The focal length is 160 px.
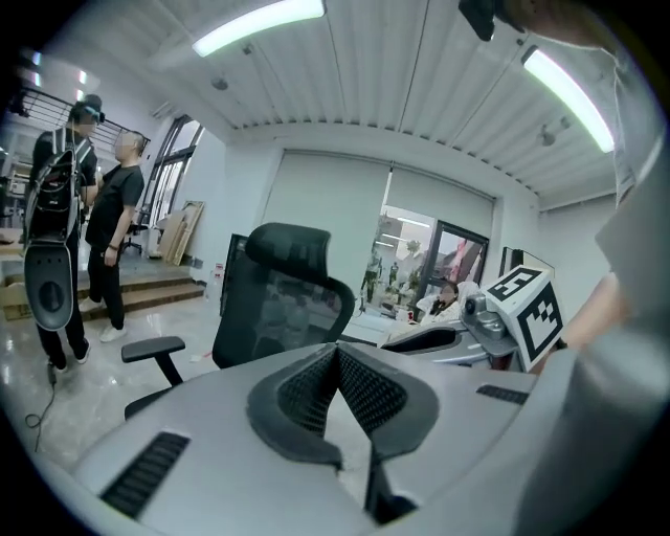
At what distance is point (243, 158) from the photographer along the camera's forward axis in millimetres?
2140

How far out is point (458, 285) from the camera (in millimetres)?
1623

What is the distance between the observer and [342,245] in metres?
2.218

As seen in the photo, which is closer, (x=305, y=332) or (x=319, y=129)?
(x=305, y=332)

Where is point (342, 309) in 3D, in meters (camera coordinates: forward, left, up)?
(0.461, -0.022, -0.125)

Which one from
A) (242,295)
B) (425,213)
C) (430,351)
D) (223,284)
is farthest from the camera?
(425,213)

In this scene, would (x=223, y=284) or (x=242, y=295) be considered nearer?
(x=242, y=295)

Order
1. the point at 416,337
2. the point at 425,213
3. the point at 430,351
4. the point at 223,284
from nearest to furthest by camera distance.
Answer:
the point at 430,351 < the point at 416,337 < the point at 223,284 < the point at 425,213

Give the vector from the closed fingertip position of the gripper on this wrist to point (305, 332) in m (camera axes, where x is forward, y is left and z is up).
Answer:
(0.373, 0.106, -0.156)

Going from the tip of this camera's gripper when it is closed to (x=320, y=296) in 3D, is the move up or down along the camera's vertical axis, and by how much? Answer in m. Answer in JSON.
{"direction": "down", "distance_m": 0.039}

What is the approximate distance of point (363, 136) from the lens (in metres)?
1.794

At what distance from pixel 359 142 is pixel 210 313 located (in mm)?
3033

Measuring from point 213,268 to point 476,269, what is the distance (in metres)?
4.354

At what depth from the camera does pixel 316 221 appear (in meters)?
2.242

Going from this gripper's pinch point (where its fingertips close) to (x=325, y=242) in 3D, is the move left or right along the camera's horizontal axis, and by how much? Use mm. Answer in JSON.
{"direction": "left", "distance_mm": 40}

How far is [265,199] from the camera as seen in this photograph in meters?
2.260

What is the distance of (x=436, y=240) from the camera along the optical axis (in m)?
2.055

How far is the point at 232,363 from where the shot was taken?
20.24 inches

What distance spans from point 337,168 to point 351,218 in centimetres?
82.9

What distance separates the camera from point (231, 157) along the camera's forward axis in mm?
2169

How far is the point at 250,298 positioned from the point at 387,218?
2.083 meters

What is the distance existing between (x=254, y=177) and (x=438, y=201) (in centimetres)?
281.2

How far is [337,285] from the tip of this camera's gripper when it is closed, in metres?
0.372

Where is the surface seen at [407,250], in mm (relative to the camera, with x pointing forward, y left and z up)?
(2148, -1037, 242)

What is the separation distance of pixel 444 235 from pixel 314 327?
2412 mm

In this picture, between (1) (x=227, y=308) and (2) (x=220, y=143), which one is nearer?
(1) (x=227, y=308)

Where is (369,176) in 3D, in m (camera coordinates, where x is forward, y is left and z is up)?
(2.104, -0.490, 1.339)
